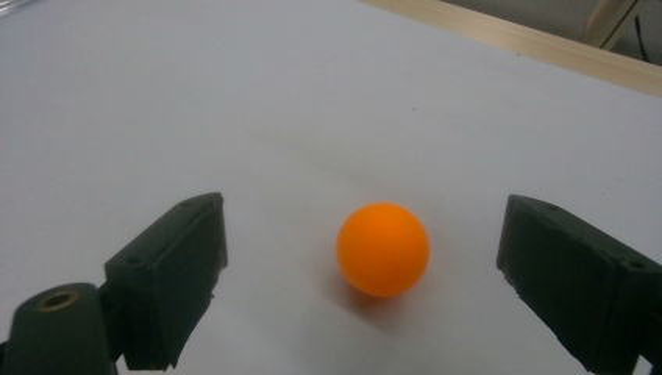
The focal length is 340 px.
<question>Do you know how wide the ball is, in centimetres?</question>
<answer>Around 4.0 cm.</answer>
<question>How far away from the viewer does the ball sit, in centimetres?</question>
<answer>Around 14.0 cm.</answer>
